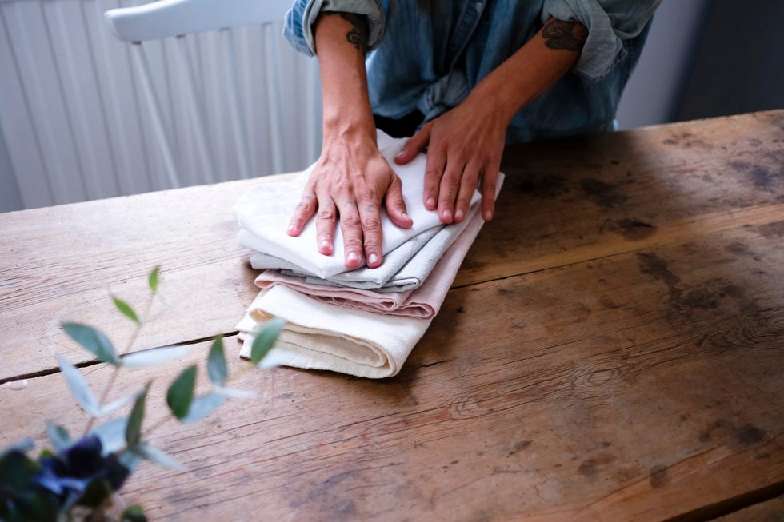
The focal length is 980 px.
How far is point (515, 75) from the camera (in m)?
1.445
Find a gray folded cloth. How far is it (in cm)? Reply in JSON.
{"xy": [393, 265], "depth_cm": 116.8}
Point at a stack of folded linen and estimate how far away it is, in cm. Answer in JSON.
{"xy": [354, 296], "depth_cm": 115.7}
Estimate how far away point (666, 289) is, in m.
1.255
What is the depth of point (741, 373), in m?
1.137
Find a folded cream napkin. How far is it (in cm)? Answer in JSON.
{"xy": [350, 324], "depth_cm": 113.1}
